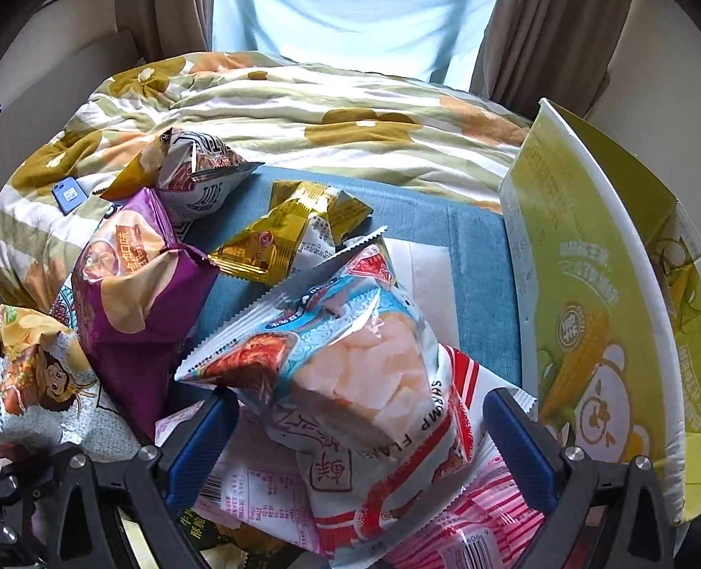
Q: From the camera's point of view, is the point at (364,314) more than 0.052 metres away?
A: Yes.
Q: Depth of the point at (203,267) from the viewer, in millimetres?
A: 132 millimetres.
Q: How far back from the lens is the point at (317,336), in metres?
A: 0.096 metres.
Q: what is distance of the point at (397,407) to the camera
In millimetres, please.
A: 79 millimetres.
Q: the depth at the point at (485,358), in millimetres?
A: 185 millimetres.
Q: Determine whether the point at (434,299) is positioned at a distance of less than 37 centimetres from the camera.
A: Yes.
